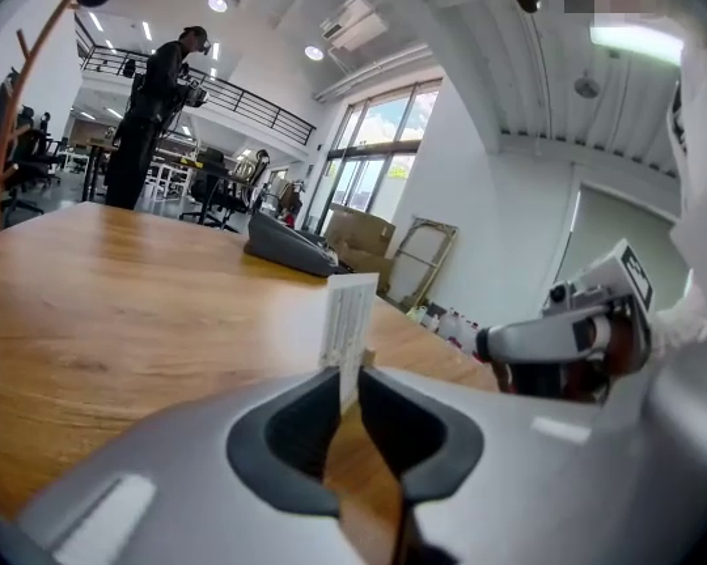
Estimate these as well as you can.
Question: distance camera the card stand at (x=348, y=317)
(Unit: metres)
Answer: 0.165 m

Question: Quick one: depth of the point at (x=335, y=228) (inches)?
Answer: 109.9 in

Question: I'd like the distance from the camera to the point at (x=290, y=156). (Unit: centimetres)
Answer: 532.5 cm

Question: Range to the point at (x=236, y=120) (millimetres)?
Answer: 3844 mm

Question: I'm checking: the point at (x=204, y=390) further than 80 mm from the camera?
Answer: Yes

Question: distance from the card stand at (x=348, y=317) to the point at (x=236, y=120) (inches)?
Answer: 256.7 in

